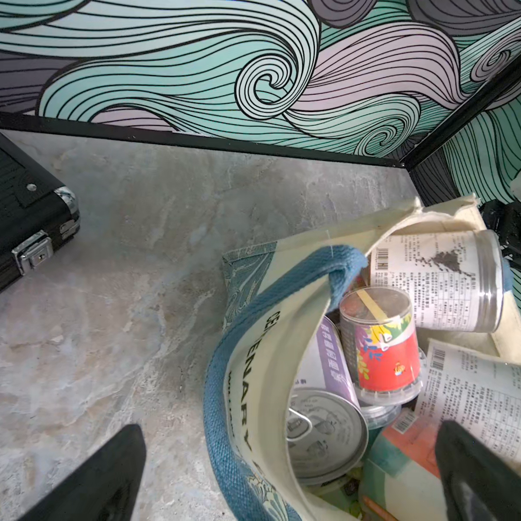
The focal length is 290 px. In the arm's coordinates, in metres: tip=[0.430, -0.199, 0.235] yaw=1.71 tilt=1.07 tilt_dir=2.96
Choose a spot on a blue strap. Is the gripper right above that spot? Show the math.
Blue strap: pixel (340, 263)
Going straight down, the gripper lands at: (167, 438)
Offset right in the picture ≈ 0.026 m
Offset up in the picture ≈ 0.066 m
Picture right, in the arm's axes = (cos(yaw), sin(yaw)) = (cos(1.71), sin(1.71)) = (-0.139, 0.990)
Picture up, in the arm's axes = (-sin(yaw), cos(yaw)) = (-0.990, -0.139)
Move = offset right * picture right + offset up * picture up = 0.026 * (-0.139, 0.990) + 0.066 * (-0.990, -0.139) = (-0.069, 0.017) m
New position = tip + move = (0.430, -0.199) + (-0.069, 0.017) = (0.361, -0.182) m
Length of the move = sqrt((-0.069)^2 + 0.017^2) = 0.071 m
Lined up (within 0.02 m)? 0.071 >= 0.02, so no
